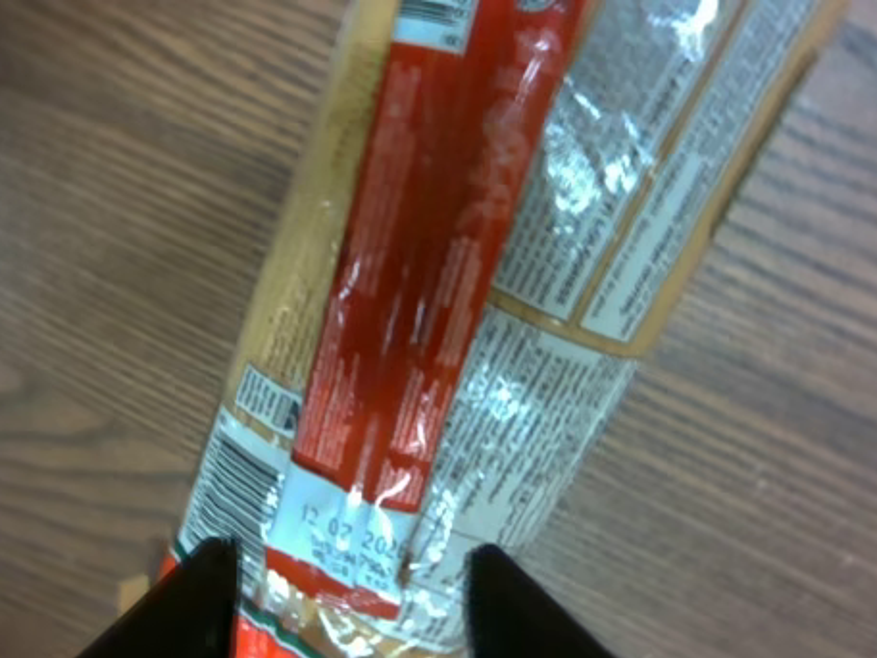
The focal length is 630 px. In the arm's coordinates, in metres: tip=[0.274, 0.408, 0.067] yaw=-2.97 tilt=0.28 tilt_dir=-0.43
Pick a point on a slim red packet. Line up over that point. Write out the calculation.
Slim red packet: pixel (477, 66)
Where the gripper would land: (392, 476)
Offset right in the image ≈ 0.012 m
Offset up in the image ≈ 0.075 m
Image right, in the arm's axes = (cos(yaw), sin(yaw)) = (cos(-2.97), sin(-2.97)) = (-0.985, -0.171)
Image up, in the arm's axes = (-sin(yaw), cos(yaw)) = (0.171, -0.985)
Move = offset right · image right + offset up · image up = 0.012 · (-0.985, -0.171) + 0.075 · (0.171, -0.985) = (0.001, -0.076) m
New position = tip + move = (0.274, 0.408) + (0.001, -0.076) = (0.275, 0.332) m
Distance to move = √(0.001² + (-0.076)²) = 0.076 m
Lined up before the move (within 0.02 m)? 0.076 ≥ 0.02, so no
